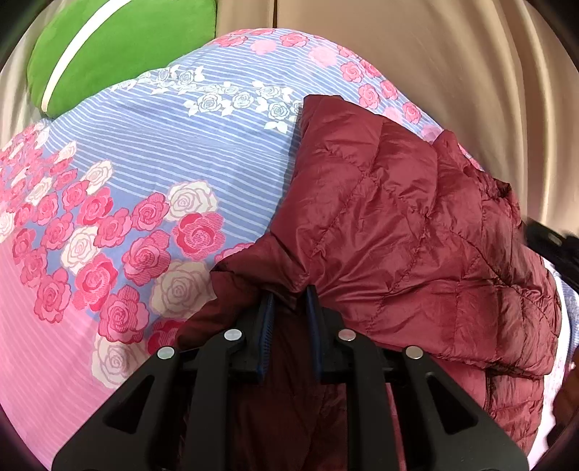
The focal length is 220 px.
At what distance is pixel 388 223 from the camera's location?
149 millimetres

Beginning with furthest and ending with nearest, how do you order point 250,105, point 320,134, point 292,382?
point 250,105
point 320,134
point 292,382

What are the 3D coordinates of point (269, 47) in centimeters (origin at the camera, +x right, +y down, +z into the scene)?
(-2.4, -23.9, 20.6)

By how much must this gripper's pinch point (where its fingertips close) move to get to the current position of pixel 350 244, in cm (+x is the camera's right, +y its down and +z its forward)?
(3.8, -3.0, 0.2)

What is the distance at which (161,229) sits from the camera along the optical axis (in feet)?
0.414

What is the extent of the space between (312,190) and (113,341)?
147 mm

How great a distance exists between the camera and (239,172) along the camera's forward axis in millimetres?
168

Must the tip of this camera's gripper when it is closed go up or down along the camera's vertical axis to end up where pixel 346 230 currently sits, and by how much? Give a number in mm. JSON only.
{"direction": "up", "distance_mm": 39}

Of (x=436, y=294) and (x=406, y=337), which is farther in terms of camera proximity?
(x=436, y=294)

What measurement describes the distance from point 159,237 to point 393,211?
16.4cm

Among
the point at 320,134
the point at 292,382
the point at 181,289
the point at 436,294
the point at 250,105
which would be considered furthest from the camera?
the point at 250,105

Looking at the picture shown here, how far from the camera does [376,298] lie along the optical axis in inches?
4.93

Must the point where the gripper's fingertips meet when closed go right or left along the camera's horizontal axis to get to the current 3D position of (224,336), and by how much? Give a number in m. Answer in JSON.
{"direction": "left", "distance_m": 0.025}

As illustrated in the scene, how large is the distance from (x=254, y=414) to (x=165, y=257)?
98 millimetres

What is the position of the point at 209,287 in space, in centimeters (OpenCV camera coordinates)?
(-4.5, 2.9, 12.0)

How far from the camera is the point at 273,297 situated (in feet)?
0.364

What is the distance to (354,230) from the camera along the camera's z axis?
0.138 m

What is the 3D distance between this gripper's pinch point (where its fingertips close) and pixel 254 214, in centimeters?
6.0

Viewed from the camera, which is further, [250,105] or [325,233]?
[250,105]

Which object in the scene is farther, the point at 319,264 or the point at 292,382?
the point at 319,264

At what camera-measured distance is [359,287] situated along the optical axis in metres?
0.124

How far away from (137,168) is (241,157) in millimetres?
91

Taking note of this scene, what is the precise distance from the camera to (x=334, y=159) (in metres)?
0.160

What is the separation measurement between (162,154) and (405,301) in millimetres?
219

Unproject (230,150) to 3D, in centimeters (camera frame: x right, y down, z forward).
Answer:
(-5.0, -7.5, 18.0)

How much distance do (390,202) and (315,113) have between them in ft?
0.345

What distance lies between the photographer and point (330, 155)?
0.529 ft
